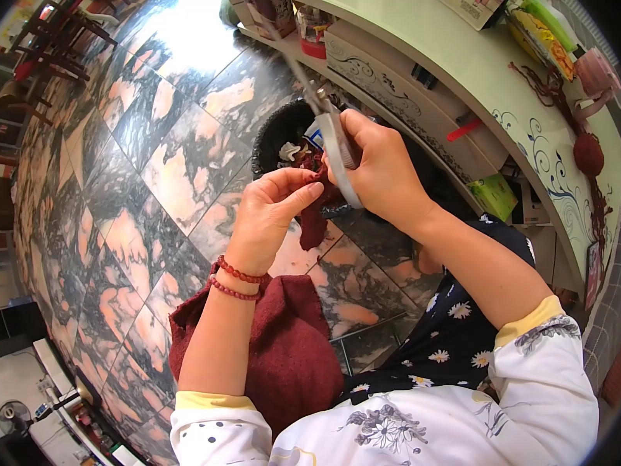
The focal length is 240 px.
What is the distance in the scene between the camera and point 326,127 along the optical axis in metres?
0.191

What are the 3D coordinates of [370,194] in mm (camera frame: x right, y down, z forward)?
(57, -36, 219)

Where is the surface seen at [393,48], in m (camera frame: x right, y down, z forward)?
(0.202, -0.424, 0.410)

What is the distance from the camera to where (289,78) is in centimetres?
80.6

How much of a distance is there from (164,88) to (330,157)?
4.171 ft

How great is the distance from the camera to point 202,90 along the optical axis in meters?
0.873

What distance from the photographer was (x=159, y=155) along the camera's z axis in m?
0.891

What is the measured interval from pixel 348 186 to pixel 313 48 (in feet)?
2.316

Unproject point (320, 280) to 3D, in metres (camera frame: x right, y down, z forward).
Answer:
(0.034, 0.159, 0.791)

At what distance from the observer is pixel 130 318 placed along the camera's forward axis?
953 mm

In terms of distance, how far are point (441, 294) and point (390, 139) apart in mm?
335

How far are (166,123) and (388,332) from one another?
1301mm

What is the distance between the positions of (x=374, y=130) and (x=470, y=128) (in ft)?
1.330

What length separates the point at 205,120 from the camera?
33.47 inches

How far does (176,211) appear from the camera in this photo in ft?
2.845

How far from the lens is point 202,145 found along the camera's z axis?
845 mm

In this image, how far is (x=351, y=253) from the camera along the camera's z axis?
0.779 m
